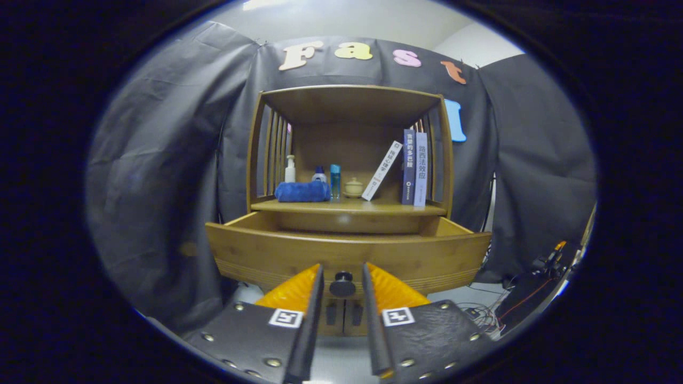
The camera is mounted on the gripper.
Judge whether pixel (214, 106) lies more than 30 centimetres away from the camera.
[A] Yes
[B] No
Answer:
[A] Yes
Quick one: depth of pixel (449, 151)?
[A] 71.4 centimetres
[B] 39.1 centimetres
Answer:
[B] 39.1 centimetres
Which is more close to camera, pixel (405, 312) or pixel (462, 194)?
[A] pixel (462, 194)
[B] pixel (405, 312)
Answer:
[B] pixel (405, 312)
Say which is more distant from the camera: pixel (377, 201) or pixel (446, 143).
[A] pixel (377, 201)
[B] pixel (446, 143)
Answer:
[A] pixel (377, 201)
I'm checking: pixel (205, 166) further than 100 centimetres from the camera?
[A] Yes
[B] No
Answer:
[B] No
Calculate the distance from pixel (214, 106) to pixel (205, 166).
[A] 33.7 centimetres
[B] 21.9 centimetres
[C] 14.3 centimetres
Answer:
[A] 33.7 centimetres
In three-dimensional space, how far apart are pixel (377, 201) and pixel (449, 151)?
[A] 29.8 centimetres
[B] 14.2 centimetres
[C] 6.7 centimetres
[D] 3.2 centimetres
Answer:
[A] 29.8 centimetres
